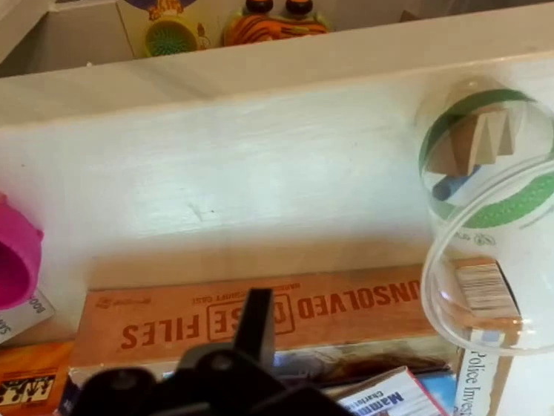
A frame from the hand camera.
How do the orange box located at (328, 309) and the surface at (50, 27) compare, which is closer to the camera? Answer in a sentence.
Measured from the camera, the closer of the orange box located at (328, 309) and the surface at (50, 27) is the orange box located at (328, 309).
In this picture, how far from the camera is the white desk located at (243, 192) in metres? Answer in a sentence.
The camera's distance to the white desk located at (243, 192) comes out to 0.291 m.
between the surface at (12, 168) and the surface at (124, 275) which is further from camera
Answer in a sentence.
Out of the surface at (12, 168) and the surface at (124, 275), the one further from the camera is the surface at (124, 275).
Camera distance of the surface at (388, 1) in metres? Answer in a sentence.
The z-distance from the camera to the surface at (388, 1) is 0.605 m.
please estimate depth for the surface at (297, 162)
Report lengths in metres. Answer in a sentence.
The camera is separated from the surface at (297, 162) by 0.280 m.
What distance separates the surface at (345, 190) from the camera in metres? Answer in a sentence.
The camera sees the surface at (345, 190) at a depth of 0.291 m.
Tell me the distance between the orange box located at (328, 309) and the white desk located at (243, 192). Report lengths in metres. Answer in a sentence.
The orange box located at (328, 309) and the white desk located at (243, 192) sit about 0.082 m from each other.
